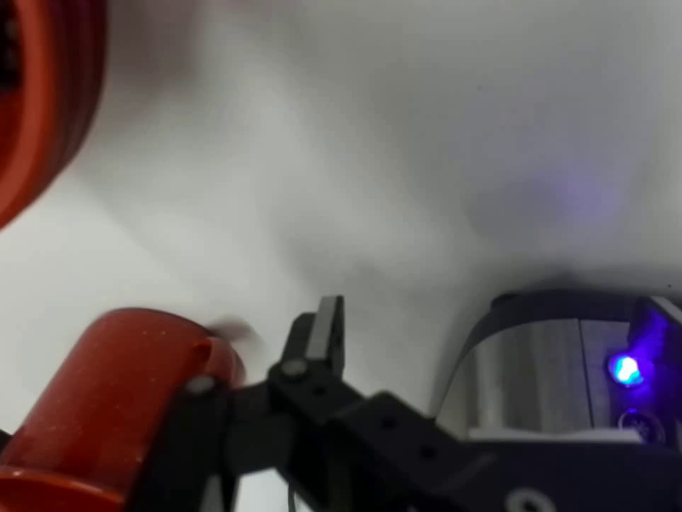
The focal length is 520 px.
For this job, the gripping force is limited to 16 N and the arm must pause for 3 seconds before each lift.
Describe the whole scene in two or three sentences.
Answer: The view looks onto a pale, softly shadowed surface, with black gripper parts along the bottom. A red mug lies at the lower left, and part of a rounded orange-red object shows at the upper left. At the lower right is a silver and black device with a bright blue light.
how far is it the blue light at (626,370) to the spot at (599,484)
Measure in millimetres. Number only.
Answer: 70
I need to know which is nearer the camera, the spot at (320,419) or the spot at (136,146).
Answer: spot at (320,419)
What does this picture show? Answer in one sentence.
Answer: A dark gripper reaches over a pale surface with a red mug, a rounded orange-red object and a metallic device with a glowing blue light around it.
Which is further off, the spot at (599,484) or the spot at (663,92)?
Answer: spot at (663,92)
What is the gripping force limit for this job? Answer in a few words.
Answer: 16 N
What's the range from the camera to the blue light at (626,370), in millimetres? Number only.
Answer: 141
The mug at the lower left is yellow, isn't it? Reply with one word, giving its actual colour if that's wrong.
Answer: Red
